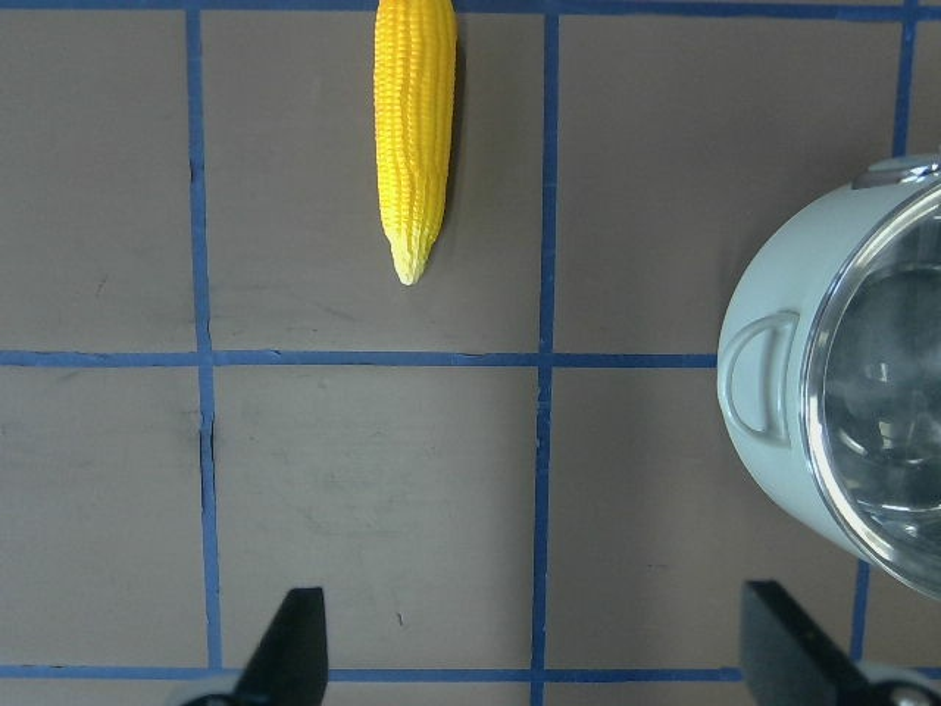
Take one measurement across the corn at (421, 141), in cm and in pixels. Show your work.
Actual size ≈ 4.6 cm
Opposite edges: (377, 140), (450, 143)
Apparent size = √((450 - 377)² + (143 - 140)²) = 73 px
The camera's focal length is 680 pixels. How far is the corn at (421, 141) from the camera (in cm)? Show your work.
Depth = focal length × actual size / apparent size = 680 × 4.6 / 73 = 42.8 cm
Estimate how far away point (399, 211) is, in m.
0.431
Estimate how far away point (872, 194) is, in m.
0.364
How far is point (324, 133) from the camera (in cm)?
46.2
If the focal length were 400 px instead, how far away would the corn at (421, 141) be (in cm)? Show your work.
Depth = focal length × actual size / apparent size = 400 × 4.6 / 73 = 25.2 cm
